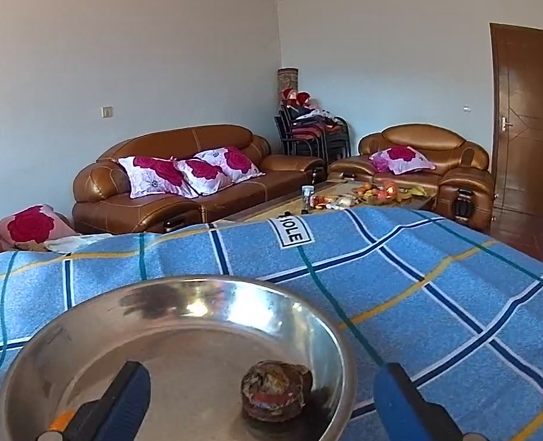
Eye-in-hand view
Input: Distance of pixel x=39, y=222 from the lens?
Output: Pixel x=39, y=222 lies at roughly 1.71 metres from the camera.
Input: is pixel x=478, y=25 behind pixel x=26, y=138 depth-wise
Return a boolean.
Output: true
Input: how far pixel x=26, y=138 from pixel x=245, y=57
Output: The Euclidean distance from pixel x=26, y=138 to pixel x=245, y=57 measures 2.61 metres.
